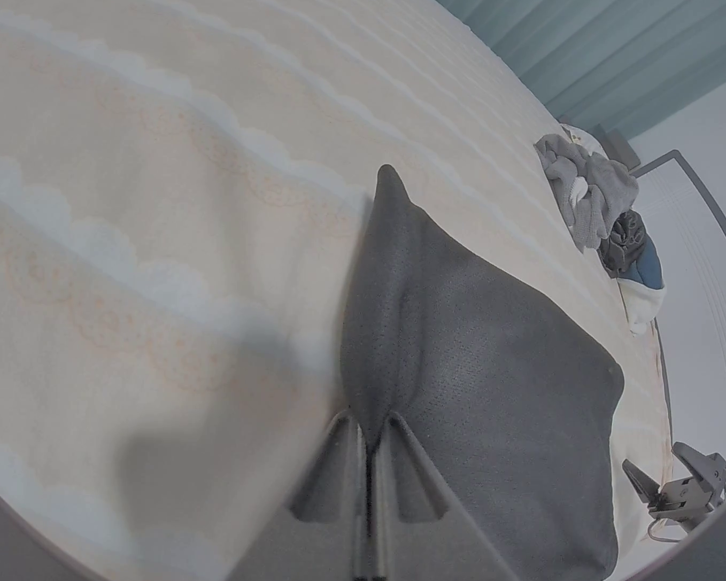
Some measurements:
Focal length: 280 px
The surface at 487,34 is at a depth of 88.9 cm.
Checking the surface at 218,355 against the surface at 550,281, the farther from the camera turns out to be the surface at 550,281.
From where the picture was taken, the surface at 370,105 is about 16.5 cm away.
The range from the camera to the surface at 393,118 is 17.4 cm.
